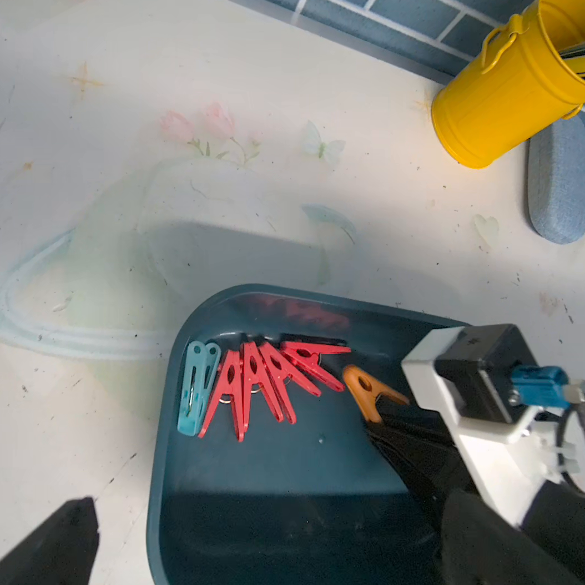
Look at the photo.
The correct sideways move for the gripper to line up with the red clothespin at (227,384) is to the left.
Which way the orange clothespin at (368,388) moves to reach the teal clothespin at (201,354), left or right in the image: left.
